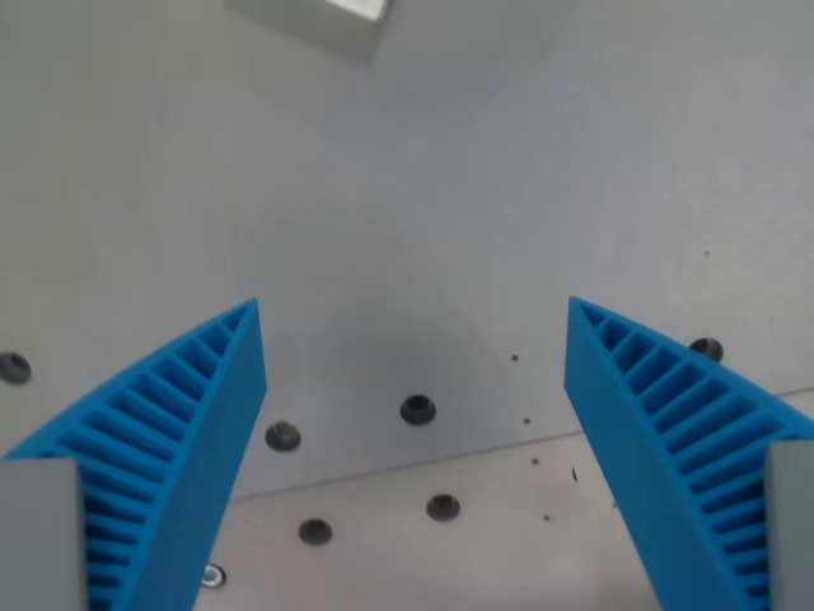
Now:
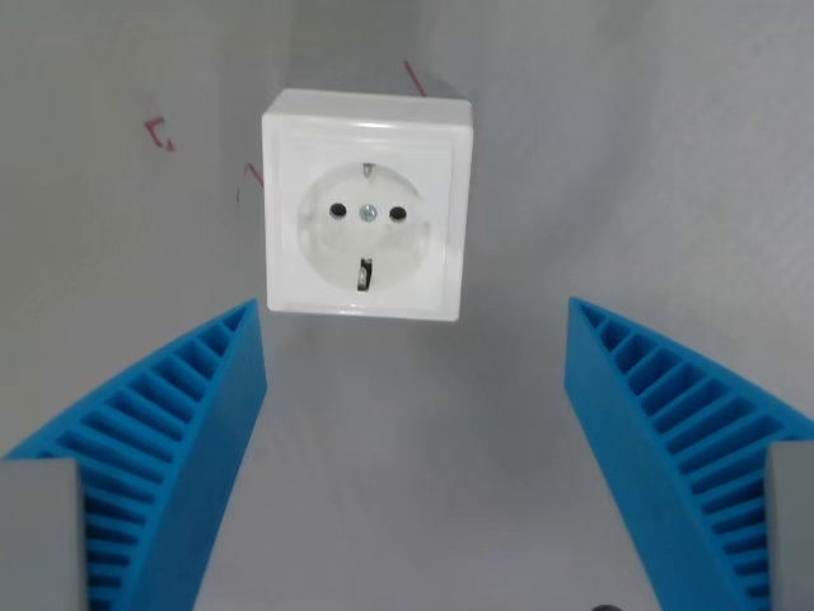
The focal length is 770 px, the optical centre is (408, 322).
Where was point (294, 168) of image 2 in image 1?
out of view
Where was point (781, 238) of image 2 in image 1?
[663, 80]
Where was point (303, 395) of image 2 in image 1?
[207, 101]
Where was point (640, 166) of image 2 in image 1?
out of view
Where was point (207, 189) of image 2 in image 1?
out of view
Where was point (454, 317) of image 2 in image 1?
[375, 20]
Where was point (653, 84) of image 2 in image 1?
out of view
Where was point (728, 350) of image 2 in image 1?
[592, 174]
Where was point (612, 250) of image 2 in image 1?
[524, 43]
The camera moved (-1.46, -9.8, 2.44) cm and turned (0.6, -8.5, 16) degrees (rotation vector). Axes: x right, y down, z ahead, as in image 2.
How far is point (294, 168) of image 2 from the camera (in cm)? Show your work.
Match in image 1: out of view, so can't triangulate
Estimated depth ≈ 22.4 cm
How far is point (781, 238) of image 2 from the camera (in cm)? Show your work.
Match in image 1: (663, 80)
Lens distortion: small
With the camera's turn undone = (663, 80) rotated by (-0.6, 8.5, -16) degrees = (712, -5)
Parallax in y = -5 - 238 = -243 px
Pixels from centre = -5 - 322 = -327 px
Depth = (focal length * move down - pixels from centre * move ahead) / parallax = (770 * (-9.8) - (-327) * 2.44) / (-243) = (-7546 - (-797.88)) / (-243) = -6748.12 / (-243) = 27.8 cm
